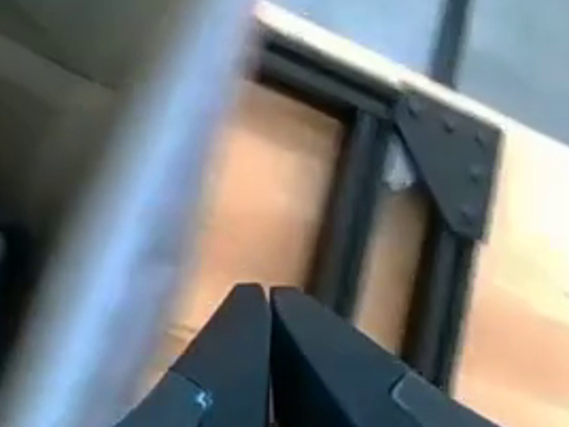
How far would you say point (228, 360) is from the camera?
7.7 centimetres

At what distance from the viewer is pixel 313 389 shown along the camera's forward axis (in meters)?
0.08

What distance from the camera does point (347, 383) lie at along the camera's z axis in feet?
0.24

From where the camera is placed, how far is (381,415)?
67mm

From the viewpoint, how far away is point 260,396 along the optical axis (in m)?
0.07
